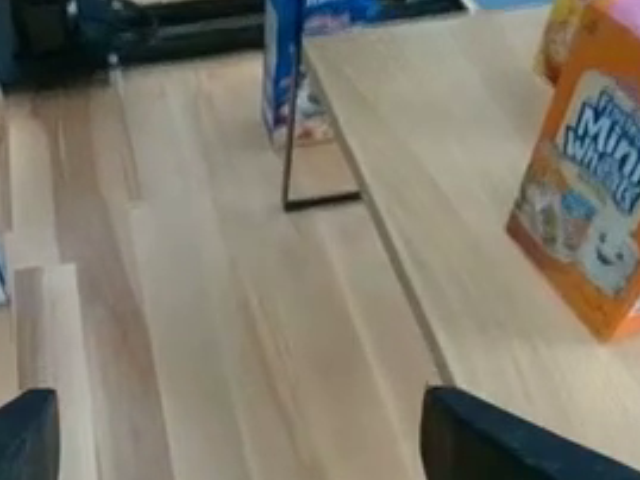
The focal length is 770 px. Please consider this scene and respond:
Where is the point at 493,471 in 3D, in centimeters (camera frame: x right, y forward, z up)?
(1.9, 8.9, -2.6)

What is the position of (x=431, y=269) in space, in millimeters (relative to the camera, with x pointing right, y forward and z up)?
(48, 363, -14)

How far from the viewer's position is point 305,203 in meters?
0.593

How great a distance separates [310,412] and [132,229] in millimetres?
195

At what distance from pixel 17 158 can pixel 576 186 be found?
0.442 m

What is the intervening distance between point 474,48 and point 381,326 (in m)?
0.180

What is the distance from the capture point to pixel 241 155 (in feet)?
2.047

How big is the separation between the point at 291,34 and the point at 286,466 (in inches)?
11.62

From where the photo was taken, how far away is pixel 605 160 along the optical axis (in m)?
0.310

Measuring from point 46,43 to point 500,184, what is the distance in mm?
433

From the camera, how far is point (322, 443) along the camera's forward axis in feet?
1.508

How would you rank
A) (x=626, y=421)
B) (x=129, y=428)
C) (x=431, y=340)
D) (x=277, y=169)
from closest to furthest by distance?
(x=626, y=421)
(x=431, y=340)
(x=129, y=428)
(x=277, y=169)

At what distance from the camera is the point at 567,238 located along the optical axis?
343 millimetres

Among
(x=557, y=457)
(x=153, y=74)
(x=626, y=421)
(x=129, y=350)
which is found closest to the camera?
(x=557, y=457)

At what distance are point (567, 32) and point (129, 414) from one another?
1.064ft

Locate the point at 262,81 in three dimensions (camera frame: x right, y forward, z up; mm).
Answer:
(-53, 692, 139)

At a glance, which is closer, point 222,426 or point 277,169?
point 222,426

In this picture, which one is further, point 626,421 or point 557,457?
point 626,421

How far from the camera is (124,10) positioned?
0.708 meters

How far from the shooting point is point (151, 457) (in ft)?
1.443

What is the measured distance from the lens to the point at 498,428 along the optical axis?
9.3 centimetres

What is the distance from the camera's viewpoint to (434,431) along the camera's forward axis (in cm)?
10.7

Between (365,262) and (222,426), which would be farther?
(365,262)
